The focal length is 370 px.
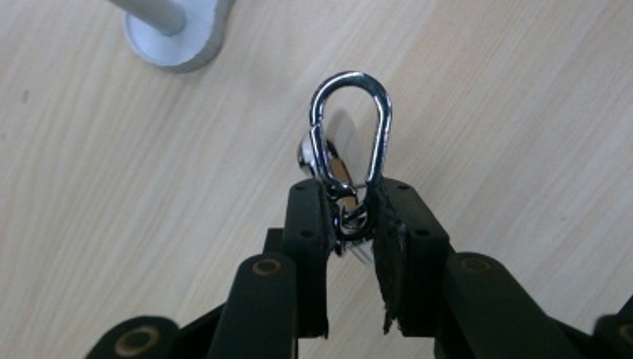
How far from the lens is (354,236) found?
4.15 inches

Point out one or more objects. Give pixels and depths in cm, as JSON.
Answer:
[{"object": "metal clip", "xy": [351, 132], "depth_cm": 22.6}]

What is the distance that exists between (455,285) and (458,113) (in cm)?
17.3

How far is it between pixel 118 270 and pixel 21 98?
0.451ft

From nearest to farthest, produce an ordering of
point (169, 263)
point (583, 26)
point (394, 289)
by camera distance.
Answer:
point (394, 289) < point (583, 26) < point (169, 263)

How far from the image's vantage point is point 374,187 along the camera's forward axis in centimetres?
10.5

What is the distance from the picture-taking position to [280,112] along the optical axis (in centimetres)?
23.1

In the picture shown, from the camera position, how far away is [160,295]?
251 mm

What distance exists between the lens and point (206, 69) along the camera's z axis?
0.236 meters

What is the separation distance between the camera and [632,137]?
0.207m

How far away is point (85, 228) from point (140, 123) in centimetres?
8.4

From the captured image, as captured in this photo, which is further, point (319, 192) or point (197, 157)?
point (197, 157)

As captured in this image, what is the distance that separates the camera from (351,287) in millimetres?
233

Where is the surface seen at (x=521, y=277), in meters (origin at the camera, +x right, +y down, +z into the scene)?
(0.125, 0.060, 0.220)

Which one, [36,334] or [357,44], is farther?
[36,334]

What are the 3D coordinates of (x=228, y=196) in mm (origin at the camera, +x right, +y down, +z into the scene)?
(-58, 11, 240)

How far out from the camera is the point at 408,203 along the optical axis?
89 mm

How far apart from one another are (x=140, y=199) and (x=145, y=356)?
0.216 metres
